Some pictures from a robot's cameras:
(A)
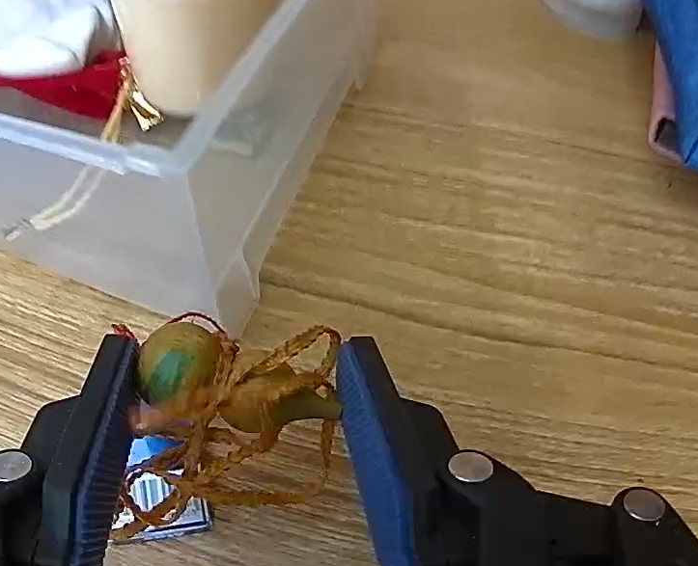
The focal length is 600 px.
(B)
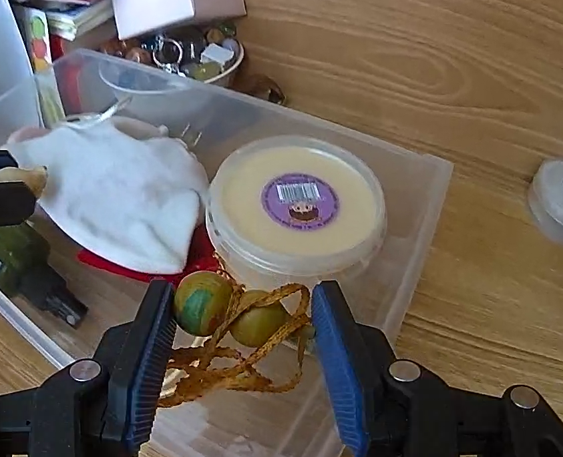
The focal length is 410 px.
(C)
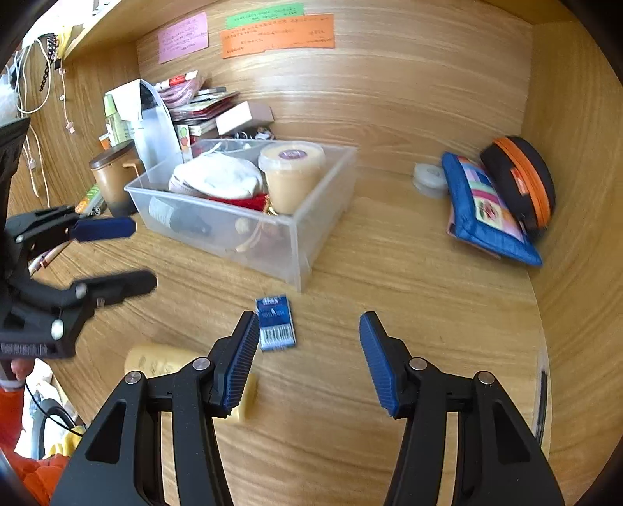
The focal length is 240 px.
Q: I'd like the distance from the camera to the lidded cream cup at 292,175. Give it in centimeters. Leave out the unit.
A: 21.6
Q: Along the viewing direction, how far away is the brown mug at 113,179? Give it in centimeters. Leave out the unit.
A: 26.5
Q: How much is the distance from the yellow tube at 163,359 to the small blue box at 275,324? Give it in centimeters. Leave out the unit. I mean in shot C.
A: 9.2
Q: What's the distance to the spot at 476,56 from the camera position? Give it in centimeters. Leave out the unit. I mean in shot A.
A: 27.0
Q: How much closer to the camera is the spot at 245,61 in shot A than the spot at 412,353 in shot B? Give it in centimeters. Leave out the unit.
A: 7.2
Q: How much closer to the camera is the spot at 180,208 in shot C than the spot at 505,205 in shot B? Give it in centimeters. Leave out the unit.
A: 6.7
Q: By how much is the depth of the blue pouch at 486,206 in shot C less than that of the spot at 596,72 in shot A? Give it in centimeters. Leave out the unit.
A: 6.3
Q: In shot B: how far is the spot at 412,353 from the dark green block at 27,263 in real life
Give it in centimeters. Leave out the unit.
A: 20.5
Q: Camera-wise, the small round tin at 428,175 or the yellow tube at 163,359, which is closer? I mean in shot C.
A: yellow tube
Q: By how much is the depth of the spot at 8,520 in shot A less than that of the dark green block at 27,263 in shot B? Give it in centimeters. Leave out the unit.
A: 11.7
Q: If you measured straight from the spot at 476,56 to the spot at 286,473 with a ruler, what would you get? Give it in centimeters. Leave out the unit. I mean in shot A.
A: 21.1
